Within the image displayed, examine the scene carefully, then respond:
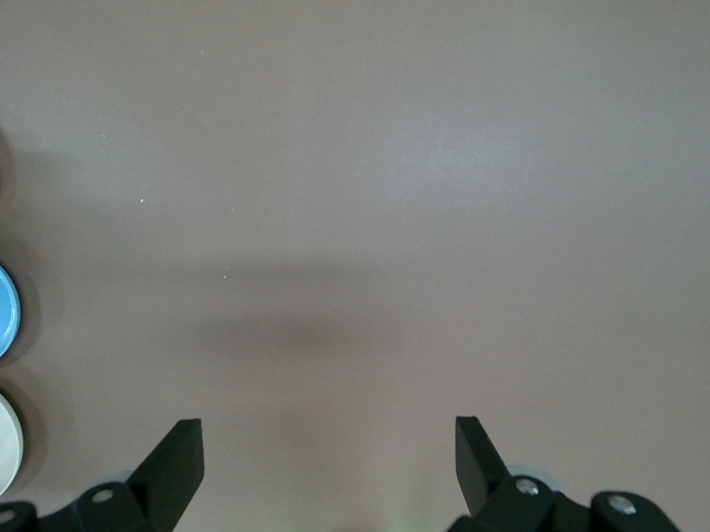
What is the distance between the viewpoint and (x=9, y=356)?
0.658m

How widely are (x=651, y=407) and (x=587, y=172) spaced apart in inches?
14.03

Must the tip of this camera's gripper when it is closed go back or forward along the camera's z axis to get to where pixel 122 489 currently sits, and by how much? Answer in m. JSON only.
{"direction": "back", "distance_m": 0.057}

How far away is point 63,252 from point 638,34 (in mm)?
843

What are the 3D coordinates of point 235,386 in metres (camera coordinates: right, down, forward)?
(-0.185, 0.179, 0.648)

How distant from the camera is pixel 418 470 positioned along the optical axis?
0.655 meters

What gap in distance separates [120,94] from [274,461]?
0.582m

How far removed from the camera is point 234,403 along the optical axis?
0.652 meters

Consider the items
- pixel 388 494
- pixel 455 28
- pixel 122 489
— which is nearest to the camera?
pixel 122 489

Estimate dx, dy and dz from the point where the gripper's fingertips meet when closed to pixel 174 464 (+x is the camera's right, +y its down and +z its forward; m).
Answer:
(-0.043, -0.002, -0.038)

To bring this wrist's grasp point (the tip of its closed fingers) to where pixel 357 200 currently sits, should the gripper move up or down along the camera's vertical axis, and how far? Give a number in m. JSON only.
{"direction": "up", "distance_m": 0.153}

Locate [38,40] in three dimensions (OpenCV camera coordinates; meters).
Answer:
(-0.437, -0.311, 0.582)

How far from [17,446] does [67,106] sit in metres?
0.512

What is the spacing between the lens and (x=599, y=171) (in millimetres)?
572

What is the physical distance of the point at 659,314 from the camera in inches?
23.53

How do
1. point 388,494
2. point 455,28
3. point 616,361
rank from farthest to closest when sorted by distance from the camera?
point 388,494, point 616,361, point 455,28

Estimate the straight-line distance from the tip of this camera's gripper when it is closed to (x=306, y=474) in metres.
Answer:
0.571

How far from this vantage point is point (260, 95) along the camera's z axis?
1.899 ft

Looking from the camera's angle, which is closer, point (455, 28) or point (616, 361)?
point (455, 28)

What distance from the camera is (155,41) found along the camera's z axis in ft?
1.885

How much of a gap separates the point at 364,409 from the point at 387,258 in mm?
231

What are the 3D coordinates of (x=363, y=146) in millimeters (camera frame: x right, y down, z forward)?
(7, -164, 583)

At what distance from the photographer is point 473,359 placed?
2.042ft

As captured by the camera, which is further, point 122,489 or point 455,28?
point 455,28

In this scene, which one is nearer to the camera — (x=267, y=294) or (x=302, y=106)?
(x=302, y=106)

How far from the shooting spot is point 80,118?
0.596m

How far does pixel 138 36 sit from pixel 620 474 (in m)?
0.935
